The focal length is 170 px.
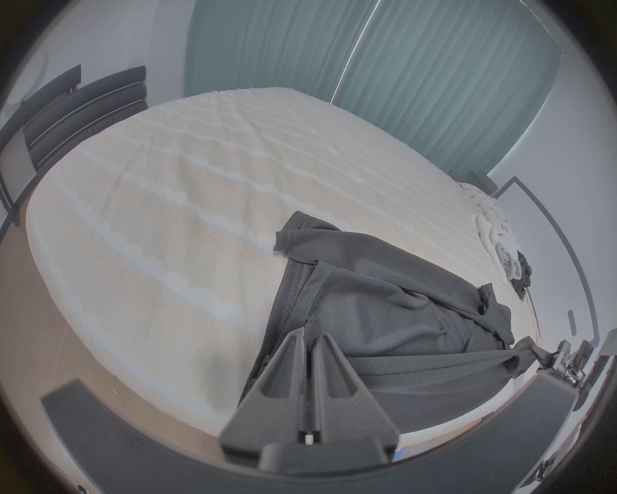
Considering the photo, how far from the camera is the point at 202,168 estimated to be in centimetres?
20.0

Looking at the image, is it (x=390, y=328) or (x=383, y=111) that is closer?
(x=390, y=328)

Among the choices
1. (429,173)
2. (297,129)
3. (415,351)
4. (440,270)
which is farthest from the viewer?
(429,173)

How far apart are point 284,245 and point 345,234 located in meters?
0.064

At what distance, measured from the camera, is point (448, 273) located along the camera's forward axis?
0.216 metres

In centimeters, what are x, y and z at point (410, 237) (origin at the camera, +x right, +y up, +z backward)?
(18.8, 1.7, -27.4)

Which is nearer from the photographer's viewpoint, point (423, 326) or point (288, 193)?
point (423, 326)

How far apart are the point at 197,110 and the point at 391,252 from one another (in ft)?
1.853

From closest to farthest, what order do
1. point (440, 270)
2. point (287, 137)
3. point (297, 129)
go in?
point (440, 270) → point (287, 137) → point (297, 129)

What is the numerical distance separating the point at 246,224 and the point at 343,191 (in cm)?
18.0

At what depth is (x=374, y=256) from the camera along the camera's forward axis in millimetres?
183

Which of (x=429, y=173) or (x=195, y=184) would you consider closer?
(x=195, y=184)

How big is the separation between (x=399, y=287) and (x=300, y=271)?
0.117 metres

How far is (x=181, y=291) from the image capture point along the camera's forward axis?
0.378 ft

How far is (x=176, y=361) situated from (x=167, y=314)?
0.037 m

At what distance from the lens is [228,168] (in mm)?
217

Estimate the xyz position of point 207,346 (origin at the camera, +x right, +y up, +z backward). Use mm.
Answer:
(-75, -74, -102)

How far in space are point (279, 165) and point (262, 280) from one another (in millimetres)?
199

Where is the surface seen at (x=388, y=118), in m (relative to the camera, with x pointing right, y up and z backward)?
(0.694, 1.110, -1.125)

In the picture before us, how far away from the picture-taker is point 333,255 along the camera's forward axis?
165 mm

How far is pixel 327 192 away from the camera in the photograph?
0.259 m

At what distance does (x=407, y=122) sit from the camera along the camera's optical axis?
110.0 centimetres

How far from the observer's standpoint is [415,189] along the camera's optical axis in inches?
17.04
